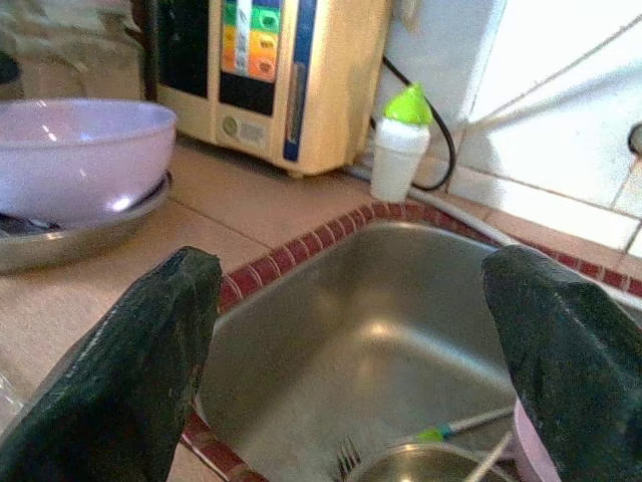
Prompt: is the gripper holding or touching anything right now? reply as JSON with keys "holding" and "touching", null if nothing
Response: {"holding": null, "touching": null}

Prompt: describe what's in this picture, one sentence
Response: Two dark gripper fingers reach over a stainless steel kitchen sink with some dishes and a fork in it, with a pale purple bowl, a cream-coloured appliance and a white container with a green top on the tiled counter around it.

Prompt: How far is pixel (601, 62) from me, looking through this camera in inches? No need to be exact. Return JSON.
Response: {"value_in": 15}

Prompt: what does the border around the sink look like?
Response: row of small dark red tiles

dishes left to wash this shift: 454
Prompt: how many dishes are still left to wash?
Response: There are 454 dishes left to wash this shift.

